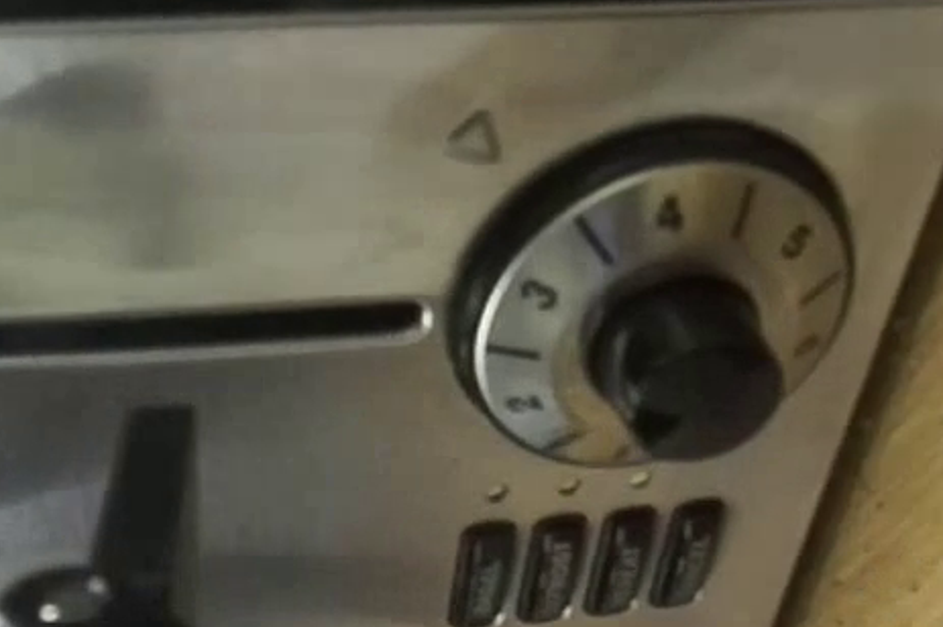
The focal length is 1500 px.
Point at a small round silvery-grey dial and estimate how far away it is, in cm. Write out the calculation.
Pixel: (656, 281)
Edges: (455, 325), (850, 269)
Size in the image = sqrt((850 - 455)^2 + (325 - 269)^2) = 399 px
Actual size ≈ 4.7 cm
Distance from the camera = focal length * actual size / size in the image = 1500 * 4.7 / 399 = 17.7 cm
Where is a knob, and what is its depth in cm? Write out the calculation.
Pixel: (683, 367)
Edges: (647, 287), (723, 451)
Size in the image = sqrt((723 - 647)^2 + (451 - 287)^2) = 181 px
Actual size ≈ 2.1 cm
Distance from the camera = focal length * actual size / size in the image = 1500 * 2.1 / 181 = 17.4 cm
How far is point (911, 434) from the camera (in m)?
0.21
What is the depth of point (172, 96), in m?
0.15
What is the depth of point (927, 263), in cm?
20.6
